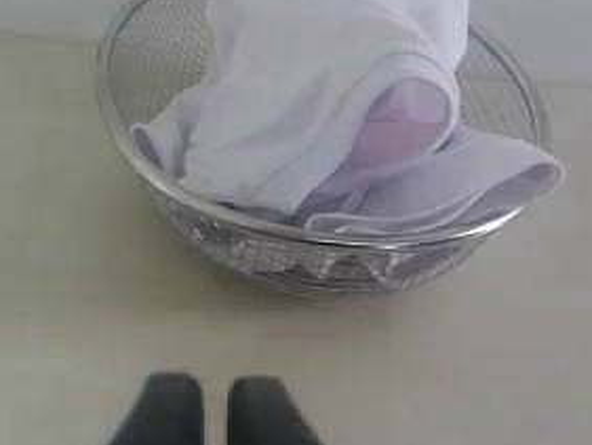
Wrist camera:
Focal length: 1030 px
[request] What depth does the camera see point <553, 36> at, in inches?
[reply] about 26.1 in
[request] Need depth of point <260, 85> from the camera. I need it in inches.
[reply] about 17.2 in
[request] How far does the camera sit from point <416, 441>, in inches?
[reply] about 15.0 in
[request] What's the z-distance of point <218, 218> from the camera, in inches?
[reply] about 15.9 in
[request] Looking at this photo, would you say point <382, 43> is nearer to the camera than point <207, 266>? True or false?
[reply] true
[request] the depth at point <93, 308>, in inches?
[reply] about 16.7 in
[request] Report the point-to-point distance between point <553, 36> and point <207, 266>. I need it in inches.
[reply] about 12.4 in
